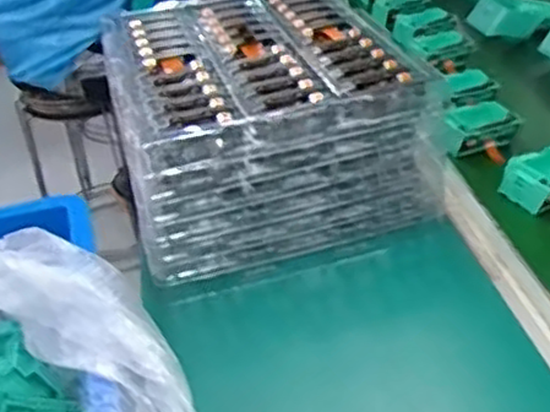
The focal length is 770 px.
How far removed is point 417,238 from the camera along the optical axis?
0.723m

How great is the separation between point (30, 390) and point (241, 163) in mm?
271

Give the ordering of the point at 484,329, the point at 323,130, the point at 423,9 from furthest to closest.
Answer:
the point at 423,9 > the point at 323,130 > the point at 484,329

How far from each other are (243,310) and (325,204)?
12.1cm

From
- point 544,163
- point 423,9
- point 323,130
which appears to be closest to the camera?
point 323,130

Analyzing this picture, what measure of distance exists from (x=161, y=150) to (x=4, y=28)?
3.797ft

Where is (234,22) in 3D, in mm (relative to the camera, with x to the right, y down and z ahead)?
(-45, -207, 888)

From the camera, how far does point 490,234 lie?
28.25 inches

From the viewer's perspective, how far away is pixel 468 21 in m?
1.157

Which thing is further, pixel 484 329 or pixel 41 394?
pixel 41 394

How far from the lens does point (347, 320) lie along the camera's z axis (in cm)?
66.5

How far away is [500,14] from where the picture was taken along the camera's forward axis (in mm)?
1121

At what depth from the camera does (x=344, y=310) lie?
0.675 metres

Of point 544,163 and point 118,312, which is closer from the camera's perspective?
point 118,312

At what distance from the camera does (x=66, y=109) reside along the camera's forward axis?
1.831m

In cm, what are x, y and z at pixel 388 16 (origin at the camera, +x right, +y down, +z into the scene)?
(18.1, -29.8, 121.9)

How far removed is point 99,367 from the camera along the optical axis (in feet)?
1.773

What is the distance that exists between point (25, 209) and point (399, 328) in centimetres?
36.3

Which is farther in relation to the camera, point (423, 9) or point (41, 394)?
point (423, 9)

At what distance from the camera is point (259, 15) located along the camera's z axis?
0.900 metres

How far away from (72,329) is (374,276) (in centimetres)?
27.5

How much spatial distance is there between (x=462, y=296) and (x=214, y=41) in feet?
1.275

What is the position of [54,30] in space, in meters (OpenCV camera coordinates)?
(-0.452, -0.362, 1.647)
